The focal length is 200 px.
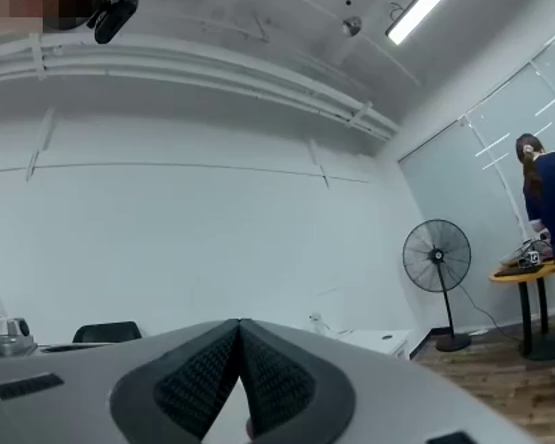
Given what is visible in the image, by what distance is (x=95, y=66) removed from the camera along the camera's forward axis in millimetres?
814

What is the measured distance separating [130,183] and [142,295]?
729 millimetres

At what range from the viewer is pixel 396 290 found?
2.130m

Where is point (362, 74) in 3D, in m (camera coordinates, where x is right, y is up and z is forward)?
(1.361, 2.204, 2.624)

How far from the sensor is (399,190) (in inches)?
109.30

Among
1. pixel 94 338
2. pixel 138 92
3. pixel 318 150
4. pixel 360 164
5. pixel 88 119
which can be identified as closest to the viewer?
pixel 94 338

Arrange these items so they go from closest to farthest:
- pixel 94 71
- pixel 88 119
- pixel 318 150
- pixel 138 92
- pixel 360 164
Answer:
pixel 94 71 < pixel 88 119 < pixel 138 92 < pixel 318 150 < pixel 360 164

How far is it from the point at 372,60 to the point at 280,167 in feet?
7.770

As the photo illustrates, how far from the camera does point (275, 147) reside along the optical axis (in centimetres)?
196.5

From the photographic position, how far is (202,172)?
1393mm

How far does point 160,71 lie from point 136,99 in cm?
47.9

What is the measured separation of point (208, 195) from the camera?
1355mm

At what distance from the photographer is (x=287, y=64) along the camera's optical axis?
76.47 inches

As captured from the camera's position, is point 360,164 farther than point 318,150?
Yes

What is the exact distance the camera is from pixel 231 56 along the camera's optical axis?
3.962ft

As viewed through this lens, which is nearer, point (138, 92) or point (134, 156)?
point (134, 156)

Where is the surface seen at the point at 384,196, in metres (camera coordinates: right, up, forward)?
(1.526, 0.351, 2.768)

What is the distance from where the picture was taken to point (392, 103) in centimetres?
268.8

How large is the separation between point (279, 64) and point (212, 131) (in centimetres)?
116.7

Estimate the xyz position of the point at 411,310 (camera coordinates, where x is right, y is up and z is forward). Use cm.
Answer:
(163.4, -102.9, 216.5)

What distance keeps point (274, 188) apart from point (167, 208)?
0.889 metres

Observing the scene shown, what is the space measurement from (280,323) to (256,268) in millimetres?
405
